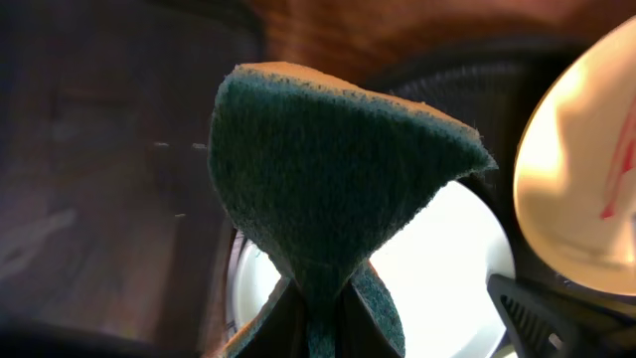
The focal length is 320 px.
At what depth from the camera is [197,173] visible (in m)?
0.217

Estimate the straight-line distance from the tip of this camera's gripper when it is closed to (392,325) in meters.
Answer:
0.029

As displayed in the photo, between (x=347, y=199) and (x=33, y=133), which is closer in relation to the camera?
(x=347, y=199)

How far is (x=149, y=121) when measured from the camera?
20.9 cm

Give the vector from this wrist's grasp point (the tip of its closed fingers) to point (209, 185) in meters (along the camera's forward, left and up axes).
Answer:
(0.123, 0.074, 0.030)

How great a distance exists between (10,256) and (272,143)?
26.0cm

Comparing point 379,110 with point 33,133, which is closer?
point 379,110

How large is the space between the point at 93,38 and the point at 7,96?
0.223 ft

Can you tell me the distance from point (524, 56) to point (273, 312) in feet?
0.711

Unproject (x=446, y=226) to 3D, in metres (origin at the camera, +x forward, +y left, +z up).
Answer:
(0.226, -0.089, -0.033)

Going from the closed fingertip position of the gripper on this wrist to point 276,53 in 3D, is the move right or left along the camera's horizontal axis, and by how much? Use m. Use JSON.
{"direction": "left", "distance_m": 0.027}

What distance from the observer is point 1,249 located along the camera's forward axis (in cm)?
22.2

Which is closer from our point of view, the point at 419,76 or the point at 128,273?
the point at 419,76

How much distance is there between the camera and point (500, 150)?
8.64 inches

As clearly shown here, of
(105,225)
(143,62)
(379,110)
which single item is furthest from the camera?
(105,225)

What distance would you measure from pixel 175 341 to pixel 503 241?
251mm

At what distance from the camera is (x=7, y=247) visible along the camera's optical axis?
222 mm

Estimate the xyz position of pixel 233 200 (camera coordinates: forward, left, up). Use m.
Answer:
(0.084, 0.023, -0.005)

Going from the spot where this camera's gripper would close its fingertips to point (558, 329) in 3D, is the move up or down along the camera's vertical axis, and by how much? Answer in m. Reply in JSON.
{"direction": "down", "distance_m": 0.044}

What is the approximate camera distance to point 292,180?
0.077 m

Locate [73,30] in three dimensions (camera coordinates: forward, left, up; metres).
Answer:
(0.196, 0.152, 0.092)

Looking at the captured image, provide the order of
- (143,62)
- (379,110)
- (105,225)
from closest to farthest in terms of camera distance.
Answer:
1. (379,110)
2. (143,62)
3. (105,225)

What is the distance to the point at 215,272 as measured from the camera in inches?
9.13

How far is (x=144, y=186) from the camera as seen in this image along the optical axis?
0.218 m

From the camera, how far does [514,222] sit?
0.231 m

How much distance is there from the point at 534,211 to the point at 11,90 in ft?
1.137

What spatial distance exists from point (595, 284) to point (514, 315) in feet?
0.233
